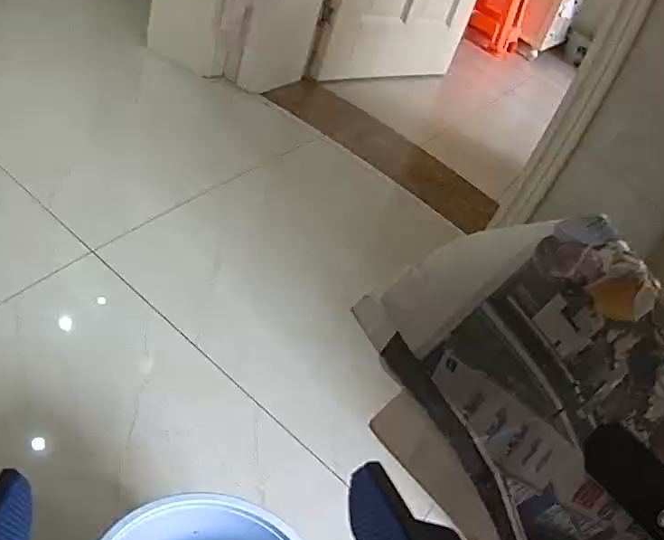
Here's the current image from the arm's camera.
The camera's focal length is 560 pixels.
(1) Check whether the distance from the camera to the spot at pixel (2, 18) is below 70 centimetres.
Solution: no
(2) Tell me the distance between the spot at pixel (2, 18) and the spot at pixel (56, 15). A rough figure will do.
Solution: 0.20 metres
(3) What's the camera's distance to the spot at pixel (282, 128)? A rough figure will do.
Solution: 1.51 metres
